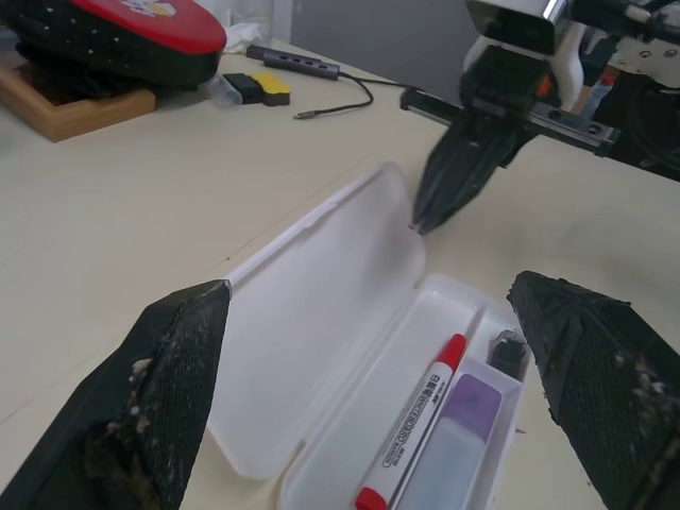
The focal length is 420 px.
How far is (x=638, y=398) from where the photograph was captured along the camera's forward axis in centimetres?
6.2

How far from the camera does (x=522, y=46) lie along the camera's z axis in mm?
222

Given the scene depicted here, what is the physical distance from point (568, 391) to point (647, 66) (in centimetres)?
24.6

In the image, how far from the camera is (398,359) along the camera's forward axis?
0.853 ft

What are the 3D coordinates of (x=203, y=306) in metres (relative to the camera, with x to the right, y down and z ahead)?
(-0.027, 0.010, 0.082)

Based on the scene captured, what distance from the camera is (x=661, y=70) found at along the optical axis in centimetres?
23.7

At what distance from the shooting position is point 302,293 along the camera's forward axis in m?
0.212

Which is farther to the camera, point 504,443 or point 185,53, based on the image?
point 185,53

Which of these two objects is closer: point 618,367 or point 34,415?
point 618,367

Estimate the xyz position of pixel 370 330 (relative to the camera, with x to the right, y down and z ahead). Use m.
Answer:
(0.019, 0.047, 0.267)

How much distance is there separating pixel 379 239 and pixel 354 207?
0.034 metres

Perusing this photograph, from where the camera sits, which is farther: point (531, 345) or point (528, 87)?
point (528, 87)

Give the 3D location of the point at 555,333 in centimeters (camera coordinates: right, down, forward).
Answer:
(4.3, 1.5, 8.4)

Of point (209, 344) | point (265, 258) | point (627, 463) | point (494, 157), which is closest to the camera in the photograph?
point (627, 463)

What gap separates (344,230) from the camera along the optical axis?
0.784 ft

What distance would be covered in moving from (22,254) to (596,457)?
333 mm

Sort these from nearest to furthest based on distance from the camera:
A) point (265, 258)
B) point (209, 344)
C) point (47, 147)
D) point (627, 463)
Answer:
1. point (627, 463)
2. point (209, 344)
3. point (265, 258)
4. point (47, 147)

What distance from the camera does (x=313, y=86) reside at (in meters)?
0.638

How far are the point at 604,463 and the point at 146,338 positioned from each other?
0.255ft

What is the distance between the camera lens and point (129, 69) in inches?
16.56

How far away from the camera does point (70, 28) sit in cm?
36.2

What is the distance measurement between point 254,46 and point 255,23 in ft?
0.143

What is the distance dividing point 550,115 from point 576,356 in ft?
0.612
